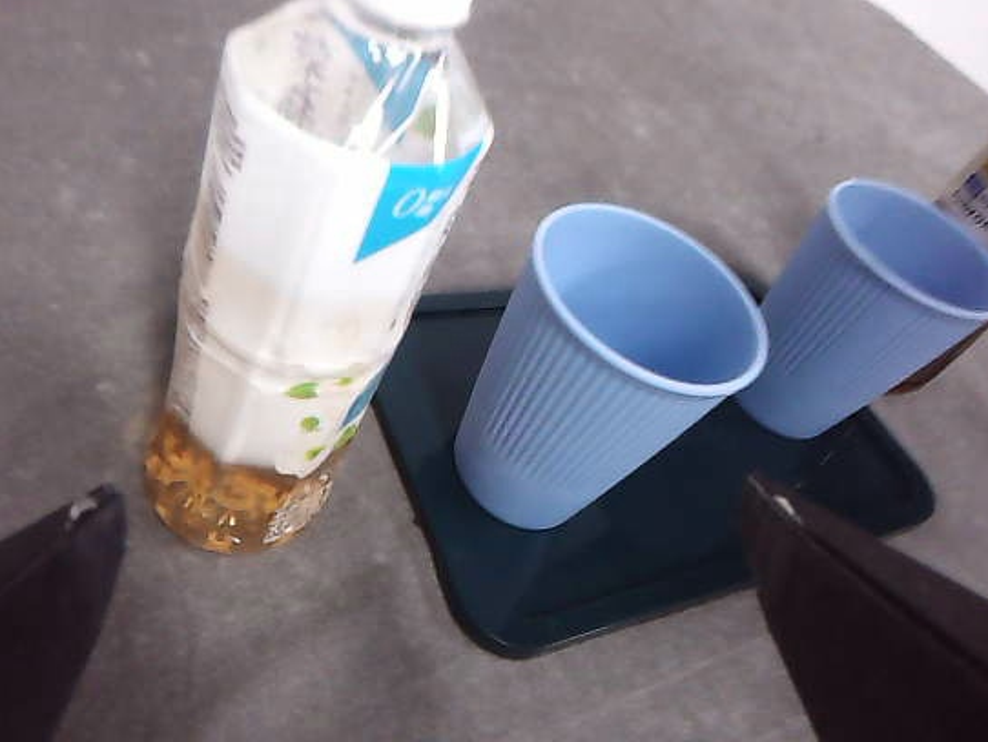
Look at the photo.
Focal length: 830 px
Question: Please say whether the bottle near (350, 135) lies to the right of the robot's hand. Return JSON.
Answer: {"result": false}

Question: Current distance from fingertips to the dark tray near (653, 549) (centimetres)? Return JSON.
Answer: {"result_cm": 23.4}

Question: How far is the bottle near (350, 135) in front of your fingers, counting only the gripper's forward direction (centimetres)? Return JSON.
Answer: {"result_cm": 6.3}

